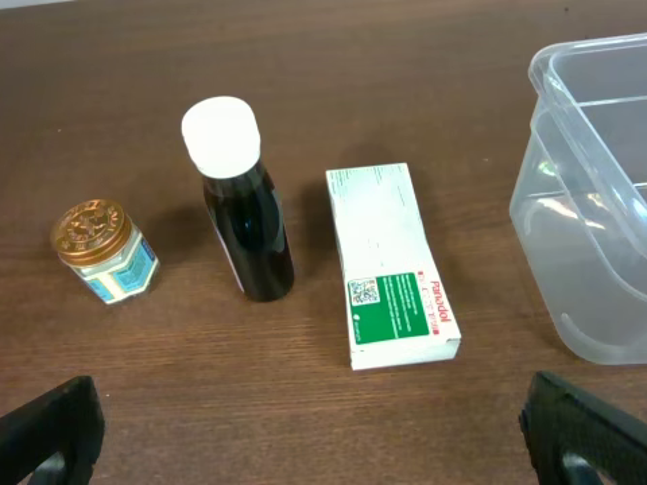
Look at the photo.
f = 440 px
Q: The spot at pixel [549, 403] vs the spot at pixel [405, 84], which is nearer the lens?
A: spot at pixel [549, 403]
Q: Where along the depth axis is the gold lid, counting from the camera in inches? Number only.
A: 8.8
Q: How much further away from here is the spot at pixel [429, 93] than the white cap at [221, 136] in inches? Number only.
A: 7.4
